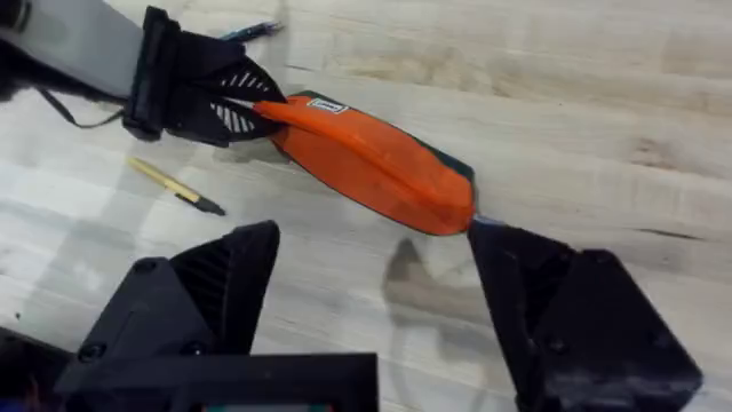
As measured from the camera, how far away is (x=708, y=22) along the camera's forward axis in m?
0.39

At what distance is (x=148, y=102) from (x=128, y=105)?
0.052ft

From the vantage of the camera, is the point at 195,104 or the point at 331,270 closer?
the point at 195,104

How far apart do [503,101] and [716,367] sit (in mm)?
299

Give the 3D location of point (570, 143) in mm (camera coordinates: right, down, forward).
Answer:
(192, -54, 404)

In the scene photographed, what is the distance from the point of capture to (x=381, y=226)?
433mm

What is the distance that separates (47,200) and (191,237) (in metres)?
0.21

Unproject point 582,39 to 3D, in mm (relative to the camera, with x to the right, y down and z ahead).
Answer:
(209, -159, 413)

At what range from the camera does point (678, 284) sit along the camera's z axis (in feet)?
1.22

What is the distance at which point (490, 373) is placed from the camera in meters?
0.40

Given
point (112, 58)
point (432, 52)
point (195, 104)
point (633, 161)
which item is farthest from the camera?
point (432, 52)

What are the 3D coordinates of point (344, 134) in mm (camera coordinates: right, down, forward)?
(-22, -55, 350)

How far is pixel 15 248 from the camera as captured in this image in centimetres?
52.6

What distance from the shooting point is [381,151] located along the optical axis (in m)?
0.35

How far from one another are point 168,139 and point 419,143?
304mm

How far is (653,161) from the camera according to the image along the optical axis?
1.268 ft

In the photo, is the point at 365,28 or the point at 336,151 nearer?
the point at 336,151

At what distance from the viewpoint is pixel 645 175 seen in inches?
15.22

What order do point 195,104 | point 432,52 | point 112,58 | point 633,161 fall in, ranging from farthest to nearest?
point 432,52, point 633,161, point 195,104, point 112,58

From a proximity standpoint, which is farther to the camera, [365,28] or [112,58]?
[365,28]

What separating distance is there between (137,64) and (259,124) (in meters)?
0.10

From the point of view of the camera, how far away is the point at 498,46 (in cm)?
43.0

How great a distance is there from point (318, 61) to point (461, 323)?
31.9 cm
